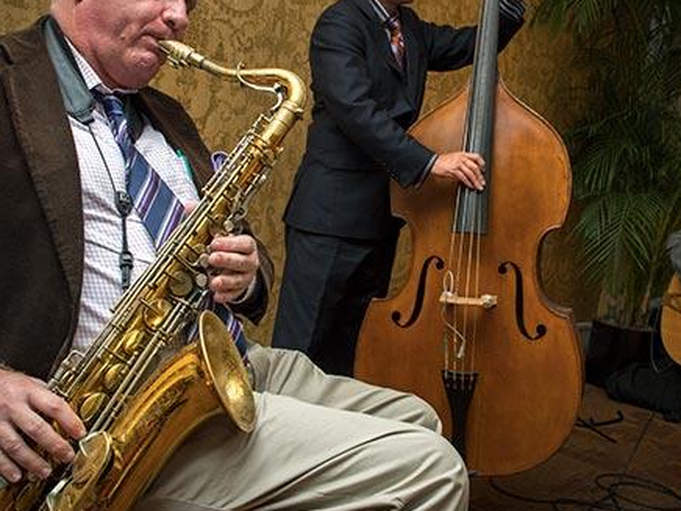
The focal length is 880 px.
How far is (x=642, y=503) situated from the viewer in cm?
278

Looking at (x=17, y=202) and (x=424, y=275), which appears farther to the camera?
(x=424, y=275)

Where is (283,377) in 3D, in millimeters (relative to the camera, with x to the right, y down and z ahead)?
(-102, 222, 1626)

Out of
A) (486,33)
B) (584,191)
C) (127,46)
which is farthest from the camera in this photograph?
(584,191)

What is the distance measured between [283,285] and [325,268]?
0.15 metres

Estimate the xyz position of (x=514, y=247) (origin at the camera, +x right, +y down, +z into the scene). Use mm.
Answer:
(447, -20, 2216)

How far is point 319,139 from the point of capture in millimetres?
2459

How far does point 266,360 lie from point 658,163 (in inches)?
122

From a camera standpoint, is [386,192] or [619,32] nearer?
[386,192]

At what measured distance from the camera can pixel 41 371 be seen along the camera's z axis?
1.26m

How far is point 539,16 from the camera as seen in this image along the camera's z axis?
13.1 ft

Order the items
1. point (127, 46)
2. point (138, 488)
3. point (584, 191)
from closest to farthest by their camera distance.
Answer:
point (138, 488)
point (127, 46)
point (584, 191)

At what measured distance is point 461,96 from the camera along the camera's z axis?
231 cm

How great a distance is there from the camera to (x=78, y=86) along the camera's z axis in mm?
1402

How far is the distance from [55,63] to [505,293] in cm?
125

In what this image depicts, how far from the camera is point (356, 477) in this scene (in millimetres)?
1231

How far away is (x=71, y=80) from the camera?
1404 mm

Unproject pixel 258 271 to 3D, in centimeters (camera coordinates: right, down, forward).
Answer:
(-14, 3, 153)

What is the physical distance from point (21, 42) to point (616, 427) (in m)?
2.97

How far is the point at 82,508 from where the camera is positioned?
1.15 meters

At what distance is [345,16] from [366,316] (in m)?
0.81

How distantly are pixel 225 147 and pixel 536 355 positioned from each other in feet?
3.88

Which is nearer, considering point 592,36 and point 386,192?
point 386,192
